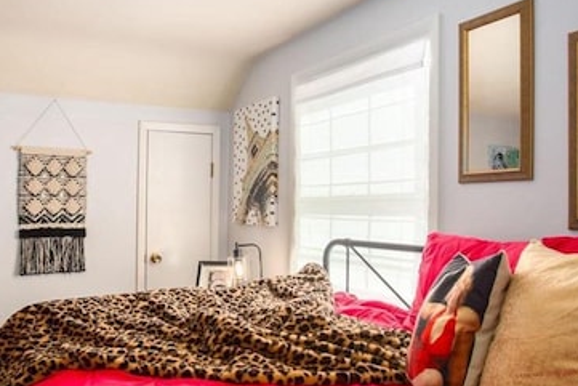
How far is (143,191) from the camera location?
3.69 metres

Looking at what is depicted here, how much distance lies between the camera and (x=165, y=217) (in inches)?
149

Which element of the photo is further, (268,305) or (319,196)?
(319,196)

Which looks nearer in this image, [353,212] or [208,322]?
[208,322]

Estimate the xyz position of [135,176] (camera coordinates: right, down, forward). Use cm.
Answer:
(-116, -12, 367)

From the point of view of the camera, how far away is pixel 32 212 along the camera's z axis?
3.25m

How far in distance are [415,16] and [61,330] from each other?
2030mm

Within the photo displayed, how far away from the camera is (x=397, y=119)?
259 centimetres

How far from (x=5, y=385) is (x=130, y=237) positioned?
2423 mm

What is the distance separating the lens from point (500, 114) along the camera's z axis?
2.06m

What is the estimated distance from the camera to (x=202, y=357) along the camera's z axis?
4.71ft

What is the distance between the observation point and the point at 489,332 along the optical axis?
1117 mm

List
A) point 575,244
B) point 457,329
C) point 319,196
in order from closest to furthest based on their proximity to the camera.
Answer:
point 457,329, point 575,244, point 319,196

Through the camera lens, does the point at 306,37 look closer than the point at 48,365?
No

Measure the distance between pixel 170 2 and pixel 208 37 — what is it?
574 millimetres

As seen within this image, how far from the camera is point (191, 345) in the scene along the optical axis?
154 cm

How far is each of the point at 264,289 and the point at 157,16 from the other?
1.65m

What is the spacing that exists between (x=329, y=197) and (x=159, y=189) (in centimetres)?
145

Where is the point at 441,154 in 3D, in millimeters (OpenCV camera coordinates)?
(651, -163, 2307)

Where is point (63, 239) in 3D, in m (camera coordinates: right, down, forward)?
(-1.60, 0.33, 3.37)

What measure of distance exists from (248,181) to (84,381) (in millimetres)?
2492

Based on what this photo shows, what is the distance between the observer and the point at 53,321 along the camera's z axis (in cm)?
171

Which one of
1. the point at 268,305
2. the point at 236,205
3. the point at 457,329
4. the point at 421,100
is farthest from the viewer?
the point at 236,205
